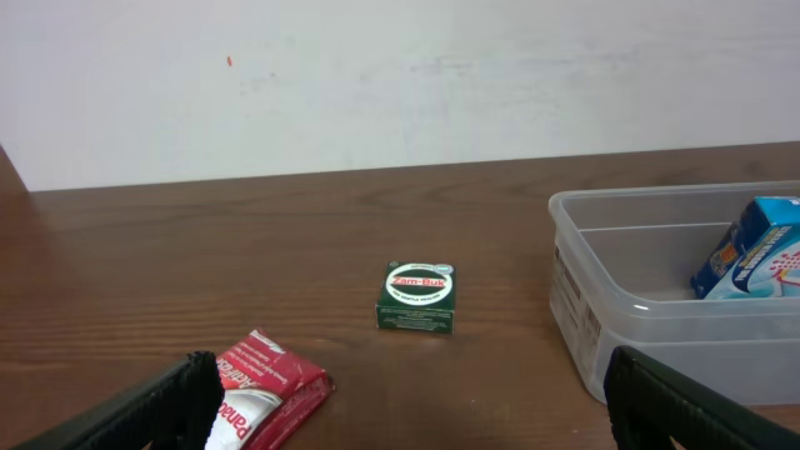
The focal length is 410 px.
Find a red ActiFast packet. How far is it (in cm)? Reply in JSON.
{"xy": [276, 385], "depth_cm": 24.9}
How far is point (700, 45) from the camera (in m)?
0.544
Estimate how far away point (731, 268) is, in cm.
29.1
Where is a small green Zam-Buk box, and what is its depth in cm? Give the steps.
Position in the image: (415, 306)
Opposite edges: (381, 294), (454, 299)
Size in the image = sqrt((454 - 381)**2 + (299 - 294)**2) = 73 px
Actual size ~ 5.9 cm
Depth = focal length * actual size / size in the image = 410 * 5.9 / 73 = 33.1 cm
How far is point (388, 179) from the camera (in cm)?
58.7
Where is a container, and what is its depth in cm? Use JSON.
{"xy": [638, 235], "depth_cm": 32.5}
